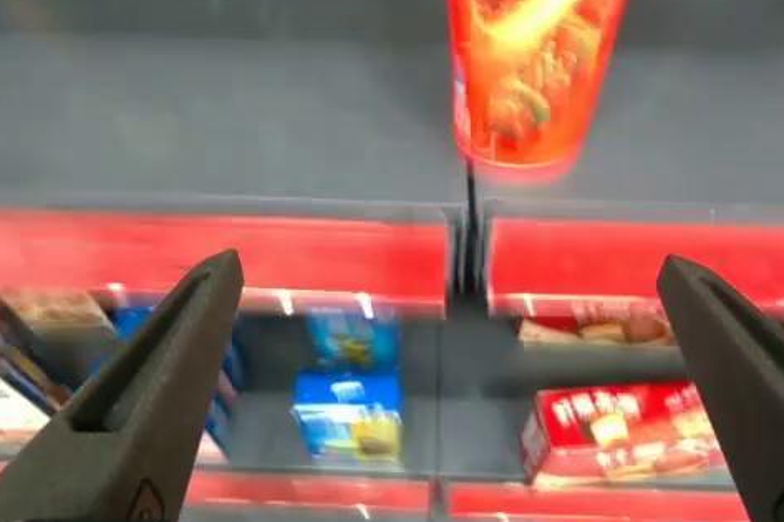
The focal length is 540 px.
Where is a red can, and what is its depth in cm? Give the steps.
Position in the image: (532, 72)
Edges: (454, 85), (600, 85)
Size in pixels = 600 - 454 = 146 px
Actual size ≈ 6.2 cm
Depth = focal length * actual size / size in pixels = 540 * 6.2 / 146 = 22.9 cm
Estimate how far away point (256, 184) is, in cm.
25.3
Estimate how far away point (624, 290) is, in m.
0.252
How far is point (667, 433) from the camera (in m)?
0.487
